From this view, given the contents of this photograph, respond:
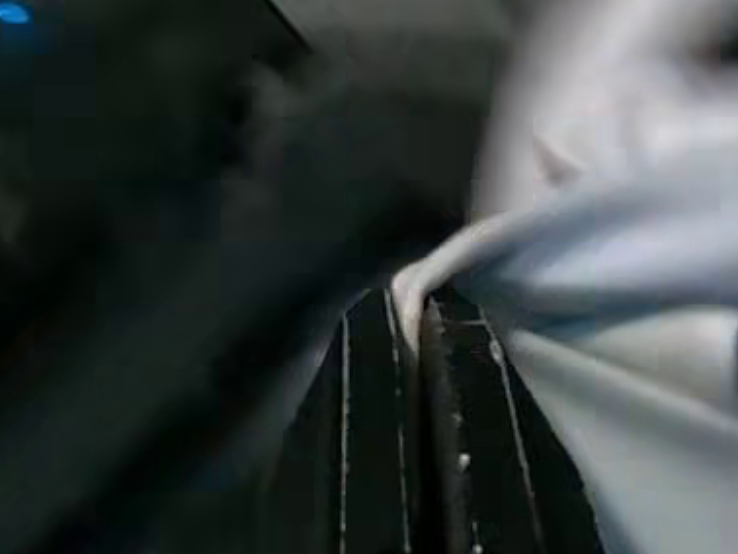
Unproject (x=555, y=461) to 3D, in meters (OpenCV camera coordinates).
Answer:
(0.018, 0.018, 0.078)

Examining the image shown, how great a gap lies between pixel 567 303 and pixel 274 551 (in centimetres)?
5.3

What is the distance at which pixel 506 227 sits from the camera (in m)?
0.101

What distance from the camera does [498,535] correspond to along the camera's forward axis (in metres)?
0.070

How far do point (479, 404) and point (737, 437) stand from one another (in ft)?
0.133

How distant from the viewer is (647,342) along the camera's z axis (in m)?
0.106

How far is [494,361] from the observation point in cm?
8.7

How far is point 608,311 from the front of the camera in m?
0.108

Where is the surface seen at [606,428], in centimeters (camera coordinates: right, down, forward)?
(3.0, 1.9, 10.3)

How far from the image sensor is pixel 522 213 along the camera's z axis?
0.336 feet

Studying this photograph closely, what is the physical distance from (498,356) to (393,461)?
0.75 inches

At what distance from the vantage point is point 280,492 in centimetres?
7.8

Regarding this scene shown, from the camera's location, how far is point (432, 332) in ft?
0.302

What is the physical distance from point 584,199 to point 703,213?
1.6cm

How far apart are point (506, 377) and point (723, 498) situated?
0.037 meters

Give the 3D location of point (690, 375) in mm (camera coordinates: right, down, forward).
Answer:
(41, 12, 103)

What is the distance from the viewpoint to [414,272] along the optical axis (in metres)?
0.100
